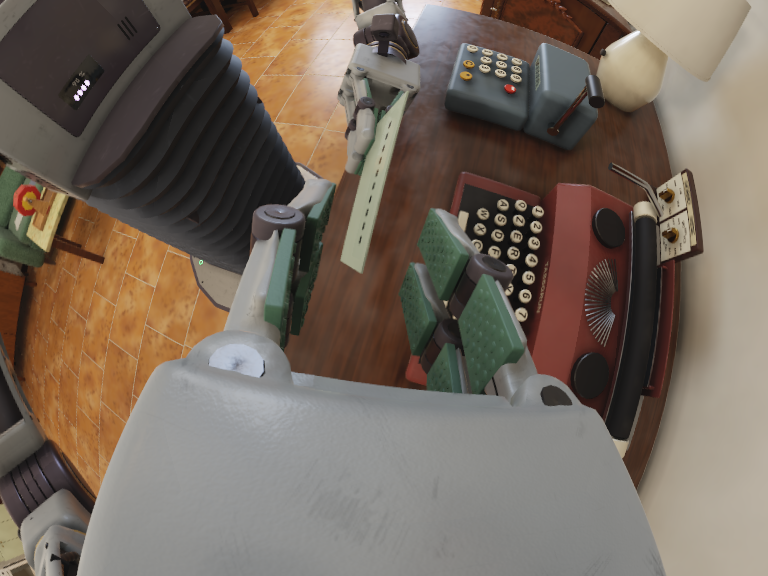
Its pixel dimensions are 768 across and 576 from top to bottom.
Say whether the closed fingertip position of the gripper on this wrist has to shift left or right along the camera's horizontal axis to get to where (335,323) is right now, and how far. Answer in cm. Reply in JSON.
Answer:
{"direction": "left", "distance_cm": 5.8}

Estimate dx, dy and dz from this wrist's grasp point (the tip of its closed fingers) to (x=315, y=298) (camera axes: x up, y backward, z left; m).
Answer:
(-0.026, -0.266, 0.086)

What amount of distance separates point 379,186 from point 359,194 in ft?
0.196

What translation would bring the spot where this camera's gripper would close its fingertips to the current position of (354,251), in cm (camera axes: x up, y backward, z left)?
(1.4, -8.1, 1.5)

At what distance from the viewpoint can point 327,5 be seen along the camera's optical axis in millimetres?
1569

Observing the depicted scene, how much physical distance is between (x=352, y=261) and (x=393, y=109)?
11.6cm

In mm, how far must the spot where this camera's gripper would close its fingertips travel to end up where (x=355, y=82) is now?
227

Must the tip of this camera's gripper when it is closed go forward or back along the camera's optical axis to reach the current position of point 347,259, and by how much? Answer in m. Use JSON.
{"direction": "forward", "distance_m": 0.099}

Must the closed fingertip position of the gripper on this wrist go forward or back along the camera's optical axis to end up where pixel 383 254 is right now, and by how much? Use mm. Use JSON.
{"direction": "forward", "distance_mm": 272}

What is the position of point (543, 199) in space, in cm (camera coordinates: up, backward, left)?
(12.9, -38.2, -23.3)

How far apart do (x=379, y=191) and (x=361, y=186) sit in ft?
0.212

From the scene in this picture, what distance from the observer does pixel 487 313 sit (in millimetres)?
79

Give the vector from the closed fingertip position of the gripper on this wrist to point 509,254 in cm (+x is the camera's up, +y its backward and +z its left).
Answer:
(2.9, -21.4, -15.9)

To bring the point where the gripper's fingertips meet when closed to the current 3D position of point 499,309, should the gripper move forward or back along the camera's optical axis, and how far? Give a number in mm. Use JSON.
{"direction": "back", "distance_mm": 55}

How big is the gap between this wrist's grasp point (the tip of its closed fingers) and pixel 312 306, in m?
0.281

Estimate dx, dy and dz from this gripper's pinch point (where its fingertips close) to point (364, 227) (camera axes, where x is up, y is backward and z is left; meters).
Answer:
(0.028, -0.067, 0.007)

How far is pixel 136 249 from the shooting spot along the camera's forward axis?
1.260 metres

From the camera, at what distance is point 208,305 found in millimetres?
1184

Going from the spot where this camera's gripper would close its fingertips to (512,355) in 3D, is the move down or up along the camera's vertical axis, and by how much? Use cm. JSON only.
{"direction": "down", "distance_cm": 2.7}

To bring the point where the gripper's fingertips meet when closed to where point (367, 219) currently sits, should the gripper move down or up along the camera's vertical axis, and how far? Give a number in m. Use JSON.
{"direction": "up", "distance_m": 0.033}
